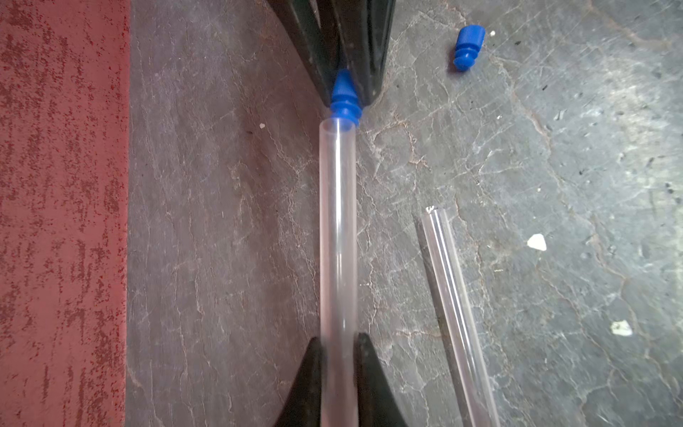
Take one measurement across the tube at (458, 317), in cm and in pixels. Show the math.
Actual span ≈ 1.6 cm
Edges: (446, 321), (472, 314)
Span in the image = √((472 - 446)² + (321 - 314)²) = 27 px
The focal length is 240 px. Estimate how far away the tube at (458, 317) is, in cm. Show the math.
Distance = focal length · actual span / span in the image = 240 · 1.6 / 27 = 14.2 cm
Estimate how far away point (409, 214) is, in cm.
16.8
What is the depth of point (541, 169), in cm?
13.6
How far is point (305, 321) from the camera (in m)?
0.199
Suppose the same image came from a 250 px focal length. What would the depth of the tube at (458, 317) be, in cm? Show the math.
Distance = focal length · actual span / span in the image = 250 · 1.6 / 27 = 14.8 cm
